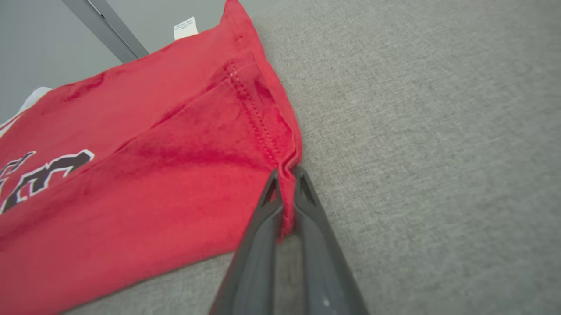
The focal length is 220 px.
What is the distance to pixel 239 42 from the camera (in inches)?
6.24

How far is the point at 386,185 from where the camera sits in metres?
0.090

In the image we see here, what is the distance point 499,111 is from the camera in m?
0.094

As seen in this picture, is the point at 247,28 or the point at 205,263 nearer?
the point at 205,263

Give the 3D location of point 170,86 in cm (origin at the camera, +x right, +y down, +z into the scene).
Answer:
(-8.0, -5.2, 15.6)

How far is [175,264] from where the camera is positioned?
0.090m

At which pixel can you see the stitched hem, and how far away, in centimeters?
(263, 131), 10.5 centimeters

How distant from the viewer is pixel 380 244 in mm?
79

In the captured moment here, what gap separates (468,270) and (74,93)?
31.1 centimetres

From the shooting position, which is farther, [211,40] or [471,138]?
[211,40]

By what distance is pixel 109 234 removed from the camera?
3.96 inches

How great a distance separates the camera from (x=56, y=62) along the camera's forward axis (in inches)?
19.77

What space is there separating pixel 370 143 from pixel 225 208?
72 millimetres

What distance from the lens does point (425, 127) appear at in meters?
0.099

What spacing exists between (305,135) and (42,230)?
0.509 ft

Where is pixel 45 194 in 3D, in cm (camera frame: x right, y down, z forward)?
(-13.5, 2.1, 11.8)

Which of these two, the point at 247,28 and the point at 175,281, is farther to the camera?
the point at 247,28

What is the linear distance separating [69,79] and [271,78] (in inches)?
28.18
